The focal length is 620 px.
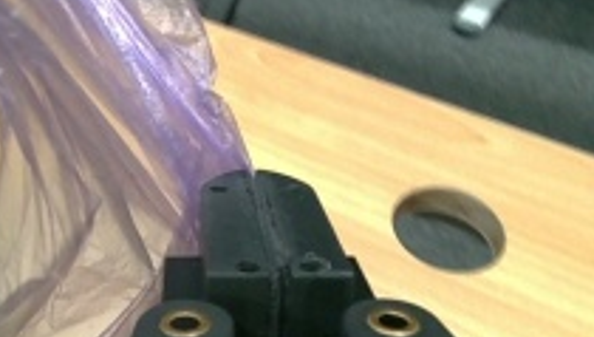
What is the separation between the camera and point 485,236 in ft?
0.99

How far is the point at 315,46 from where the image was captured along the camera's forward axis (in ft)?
4.97

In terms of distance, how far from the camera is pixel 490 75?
4.848ft

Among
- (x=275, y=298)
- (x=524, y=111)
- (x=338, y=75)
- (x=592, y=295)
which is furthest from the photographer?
(x=524, y=111)

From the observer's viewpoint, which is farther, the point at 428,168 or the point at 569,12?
the point at 569,12

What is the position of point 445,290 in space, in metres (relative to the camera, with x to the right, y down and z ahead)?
(0.061, 0.051, 0.271)

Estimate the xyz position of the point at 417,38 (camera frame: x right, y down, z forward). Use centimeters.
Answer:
(28.4, -31.7, 156.2)

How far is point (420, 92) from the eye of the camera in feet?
4.66

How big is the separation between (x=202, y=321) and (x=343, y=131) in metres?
0.27

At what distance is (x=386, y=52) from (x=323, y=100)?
1199 mm

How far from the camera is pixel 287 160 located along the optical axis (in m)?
0.32

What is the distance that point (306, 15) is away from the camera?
5.261ft

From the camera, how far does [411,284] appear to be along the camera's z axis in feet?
0.89

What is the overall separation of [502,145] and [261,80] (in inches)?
5.25

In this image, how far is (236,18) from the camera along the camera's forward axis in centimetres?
157.8

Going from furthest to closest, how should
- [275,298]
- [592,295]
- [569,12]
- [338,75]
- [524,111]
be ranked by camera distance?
[569,12] > [524,111] > [338,75] > [592,295] > [275,298]

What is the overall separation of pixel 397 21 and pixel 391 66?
0.627 ft

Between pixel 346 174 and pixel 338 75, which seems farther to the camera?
pixel 338 75

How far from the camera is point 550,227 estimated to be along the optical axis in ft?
0.99

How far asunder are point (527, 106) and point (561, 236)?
1178 mm

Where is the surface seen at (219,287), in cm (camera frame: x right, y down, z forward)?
(-1.0, 1.5, 7.7)

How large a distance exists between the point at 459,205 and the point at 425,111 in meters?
0.07
